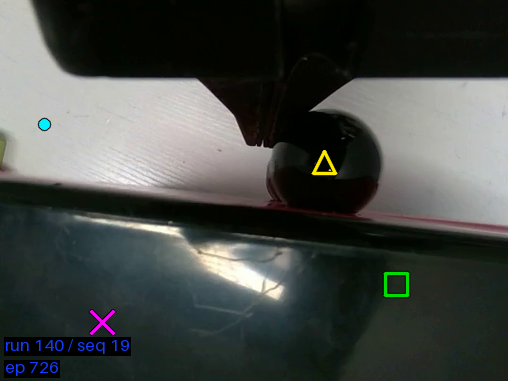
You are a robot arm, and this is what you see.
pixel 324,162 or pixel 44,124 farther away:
Pixel 44,124.
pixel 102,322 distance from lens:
7.3 cm.
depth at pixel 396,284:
7.0 cm.
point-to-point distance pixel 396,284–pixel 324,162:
4.8 cm.
